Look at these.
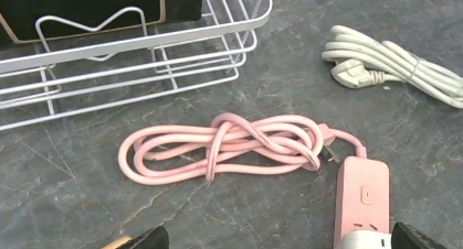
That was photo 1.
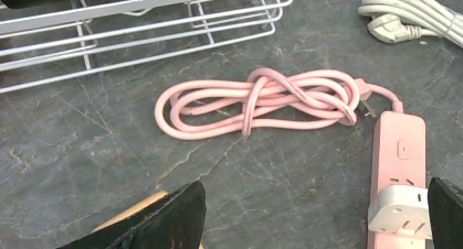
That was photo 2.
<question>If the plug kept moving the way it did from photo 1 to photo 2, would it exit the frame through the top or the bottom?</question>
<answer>the top</answer>
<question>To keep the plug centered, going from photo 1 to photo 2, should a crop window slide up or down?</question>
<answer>up</answer>
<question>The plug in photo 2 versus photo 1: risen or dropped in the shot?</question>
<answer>risen</answer>
